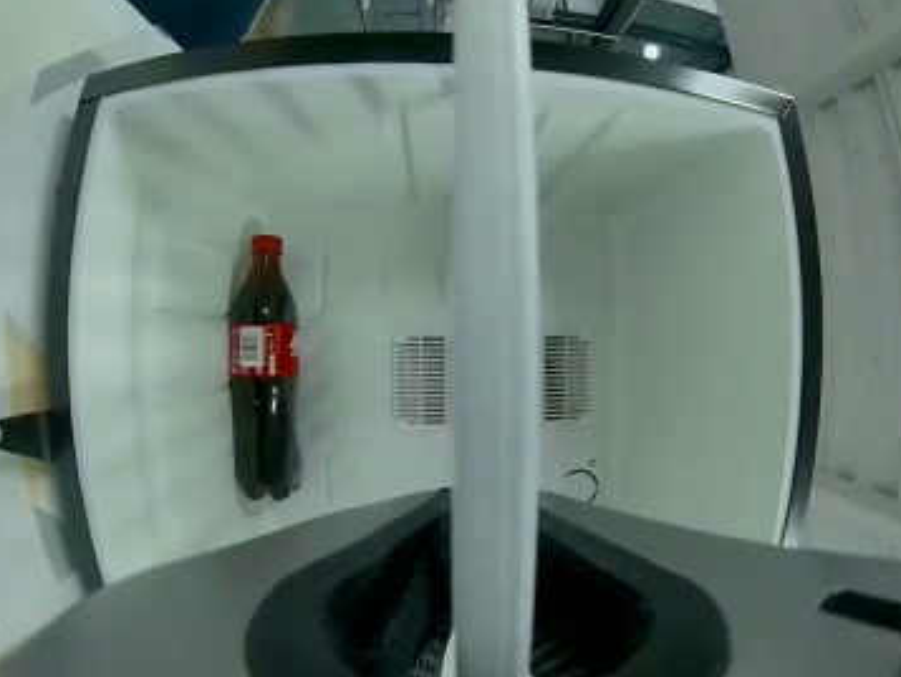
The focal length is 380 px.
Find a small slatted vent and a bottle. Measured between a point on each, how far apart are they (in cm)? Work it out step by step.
Small slatted vent: pixel (420, 357), depth ≈ 36.6 cm
Bottle: pixel (263, 357), depth ≈ 29.6 cm
Offset across the image ≈ 12.5 cm
Depth offset = 36.6 − 29.6 = 7.0 cm
Total distance = √(offset across the image² + depth offset²) = √(12.5² + 7.0²) = 14.3 cm
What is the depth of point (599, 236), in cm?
38.4
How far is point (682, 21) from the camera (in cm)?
312.0
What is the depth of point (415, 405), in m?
0.364
